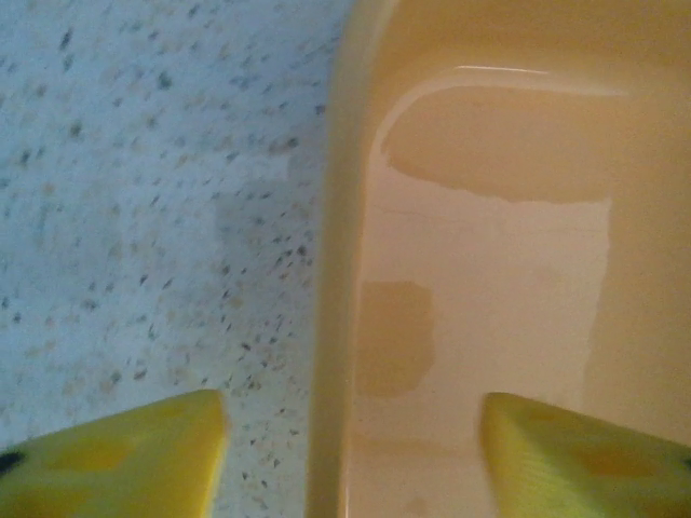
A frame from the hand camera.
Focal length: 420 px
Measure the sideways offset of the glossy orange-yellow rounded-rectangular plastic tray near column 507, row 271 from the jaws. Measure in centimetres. 5cm to the right, approximately.
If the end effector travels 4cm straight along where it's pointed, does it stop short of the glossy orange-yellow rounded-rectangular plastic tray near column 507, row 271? Yes.
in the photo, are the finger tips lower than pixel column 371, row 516 No.
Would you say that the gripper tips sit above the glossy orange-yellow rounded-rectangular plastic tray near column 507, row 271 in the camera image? No.
